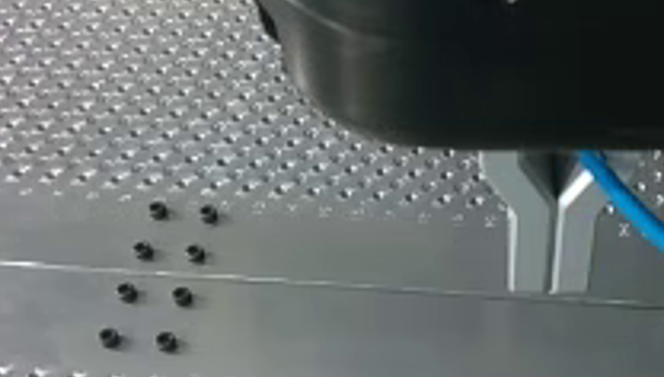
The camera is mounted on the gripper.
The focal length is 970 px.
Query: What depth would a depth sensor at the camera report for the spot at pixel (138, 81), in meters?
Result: About 0.681 m
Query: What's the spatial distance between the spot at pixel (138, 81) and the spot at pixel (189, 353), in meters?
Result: About 0.227 m
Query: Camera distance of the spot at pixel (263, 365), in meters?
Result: About 0.518 m
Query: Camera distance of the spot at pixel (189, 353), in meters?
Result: About 0.528 m
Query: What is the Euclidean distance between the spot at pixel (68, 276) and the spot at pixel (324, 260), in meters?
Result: About 0.142 m
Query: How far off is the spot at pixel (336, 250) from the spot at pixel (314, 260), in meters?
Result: About 0.014 m
